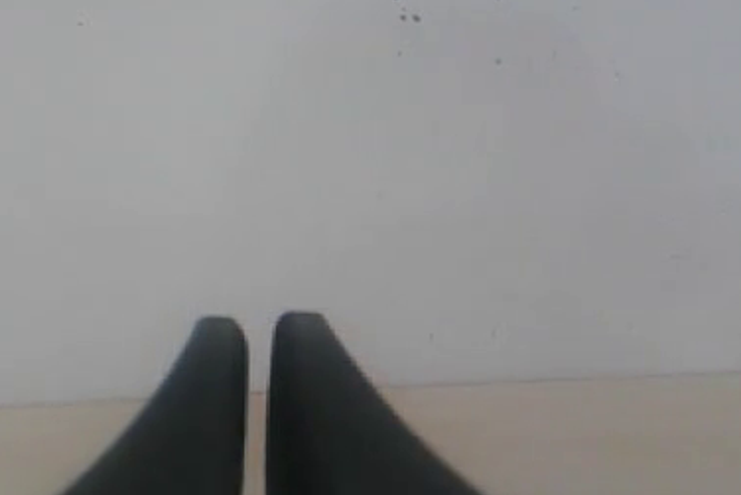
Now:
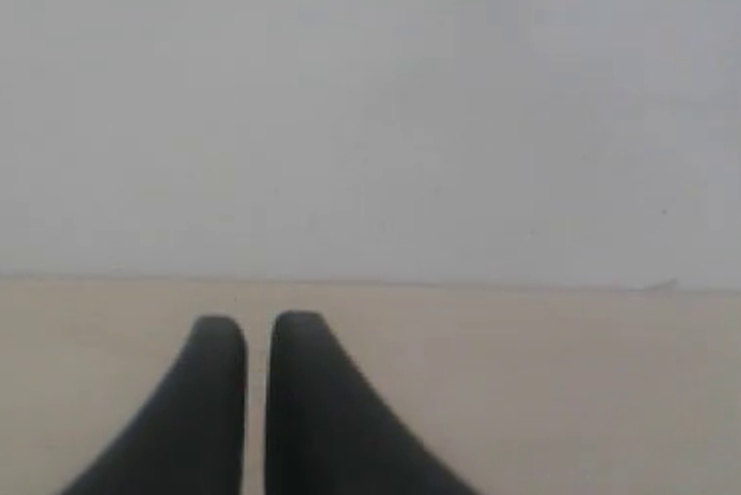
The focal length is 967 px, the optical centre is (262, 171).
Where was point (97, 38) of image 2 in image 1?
[235, 196]
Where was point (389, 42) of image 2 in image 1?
[485, 176]
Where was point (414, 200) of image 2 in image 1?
[521, 306]
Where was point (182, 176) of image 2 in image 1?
[314, 302]
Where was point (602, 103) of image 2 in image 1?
[684, 211]
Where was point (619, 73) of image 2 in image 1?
[697, 184]
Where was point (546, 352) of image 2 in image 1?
[653, 442]
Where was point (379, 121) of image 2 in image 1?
[482, 242]
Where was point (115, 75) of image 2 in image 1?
[251, 225]
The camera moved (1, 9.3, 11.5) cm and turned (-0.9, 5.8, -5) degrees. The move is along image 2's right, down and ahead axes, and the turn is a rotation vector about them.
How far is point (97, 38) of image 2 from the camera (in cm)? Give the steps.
Same point in image 1: (235, 196)
Lens distortion: small
Without the rotation = (235, 196) rotated by (0.9, -5.8, 5) degrees = (135, 174)
Parallax in y = 174 − 38 = 136 px
Pixels from centre = 174 − 171 = 3 px
Depth = (focal length × move down − pixels from centre × move ahead) / parallax = (967 × 9.3 − 3 × 11.5) / 136 = (8993.1 − 34.5) / 136 = 8958.6 / 136 = 65.9 cm
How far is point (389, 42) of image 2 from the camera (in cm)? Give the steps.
Same point in image 1: (485, 176)
Lens distortion: small
Without the rotation = (485, 176) rotated by (0.9, -5.8, 5) degrees = (383, 176)
Parallax in y = 176 − 42 = 134 px
Pixels from centre = 176 − 171 = 5 px
Depth = (focal length × move down − pixels from centre × move ahead) / parallax = (967 × 9.3 − 5 × 11.5) / 134 = (8993.1 − 57.5) / 134 = 8935.6 / 134 = 66.7 cm
